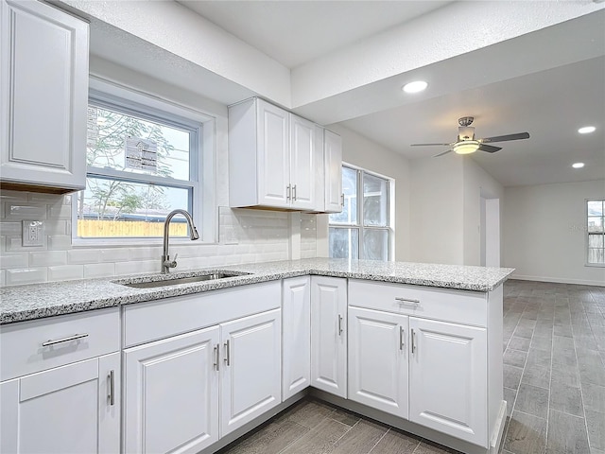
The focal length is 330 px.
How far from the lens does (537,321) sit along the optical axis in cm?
442

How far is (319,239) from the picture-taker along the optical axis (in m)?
3.45

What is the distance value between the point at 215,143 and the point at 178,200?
0.52m

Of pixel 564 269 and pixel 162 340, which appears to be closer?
pixel 162 340

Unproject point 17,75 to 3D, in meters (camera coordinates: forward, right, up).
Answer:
(1.33, -1.13, 0.60)

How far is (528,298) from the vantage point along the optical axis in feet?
19.8

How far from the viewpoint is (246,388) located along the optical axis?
1.83 m

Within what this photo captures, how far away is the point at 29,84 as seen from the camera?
1357 mm

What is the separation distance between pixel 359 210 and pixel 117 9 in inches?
134

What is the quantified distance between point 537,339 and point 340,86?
3471 millimetres

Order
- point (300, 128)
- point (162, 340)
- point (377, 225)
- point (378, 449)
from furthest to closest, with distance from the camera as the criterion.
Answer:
point (377, 225) > point (300, 128) > point (378, 449) > point (162, 340)

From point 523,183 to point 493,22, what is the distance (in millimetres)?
7878

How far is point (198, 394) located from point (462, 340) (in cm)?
134

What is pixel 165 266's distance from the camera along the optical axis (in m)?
2.04

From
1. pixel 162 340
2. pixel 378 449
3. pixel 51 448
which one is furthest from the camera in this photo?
pixel 378 449

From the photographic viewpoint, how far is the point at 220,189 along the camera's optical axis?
2.56 meters

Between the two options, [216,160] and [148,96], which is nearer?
[148,96]

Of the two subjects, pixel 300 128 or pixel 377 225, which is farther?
pixel 377 225

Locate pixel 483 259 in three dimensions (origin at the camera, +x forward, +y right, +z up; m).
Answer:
(7.62, 4.13, -0.74)

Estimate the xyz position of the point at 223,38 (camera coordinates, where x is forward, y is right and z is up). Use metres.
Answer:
(2.08, -0.49, 1.18)

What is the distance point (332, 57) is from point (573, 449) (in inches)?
109

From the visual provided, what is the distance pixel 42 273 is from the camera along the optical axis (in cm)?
163

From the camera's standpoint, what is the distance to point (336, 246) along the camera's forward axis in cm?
405
